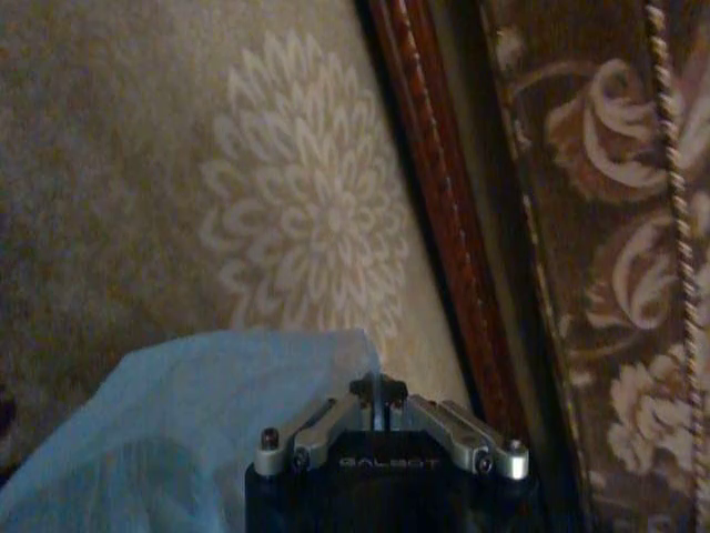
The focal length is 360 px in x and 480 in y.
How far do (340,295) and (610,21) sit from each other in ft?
1.429

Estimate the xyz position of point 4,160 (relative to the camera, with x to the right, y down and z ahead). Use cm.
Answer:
(-29.3, -6.9, 29.8)

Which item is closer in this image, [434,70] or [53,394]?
[53,394]

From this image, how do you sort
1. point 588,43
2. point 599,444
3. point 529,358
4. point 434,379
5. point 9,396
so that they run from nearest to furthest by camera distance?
point 9,396
point 588,43
point 599,444
point 529,358
point 434,379

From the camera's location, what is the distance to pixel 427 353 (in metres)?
0.804

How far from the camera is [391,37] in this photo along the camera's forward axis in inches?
22.72

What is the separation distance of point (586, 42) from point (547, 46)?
0.039 metres

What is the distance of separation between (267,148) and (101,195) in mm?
210

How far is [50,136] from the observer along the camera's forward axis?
32.1cm

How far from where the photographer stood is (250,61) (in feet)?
1.590

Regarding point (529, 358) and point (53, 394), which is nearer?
point (53, 394)

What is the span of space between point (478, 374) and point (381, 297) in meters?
0.282

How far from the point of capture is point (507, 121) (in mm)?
473

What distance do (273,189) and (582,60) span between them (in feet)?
1.301

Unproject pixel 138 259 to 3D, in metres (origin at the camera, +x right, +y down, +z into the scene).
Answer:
(-0.229, -0.009, 0.371)

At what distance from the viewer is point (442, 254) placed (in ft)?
2.322

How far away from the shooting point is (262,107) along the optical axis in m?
0.497

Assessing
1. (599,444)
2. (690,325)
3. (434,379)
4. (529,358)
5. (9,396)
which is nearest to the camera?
(9,396)

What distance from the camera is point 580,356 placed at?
556mm

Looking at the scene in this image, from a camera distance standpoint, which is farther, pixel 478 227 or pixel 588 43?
pixel 478 227

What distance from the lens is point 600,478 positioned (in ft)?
2.104

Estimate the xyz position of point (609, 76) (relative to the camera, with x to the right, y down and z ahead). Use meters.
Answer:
(0.280, -0.164, 0.403)

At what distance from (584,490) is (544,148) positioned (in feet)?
1.677
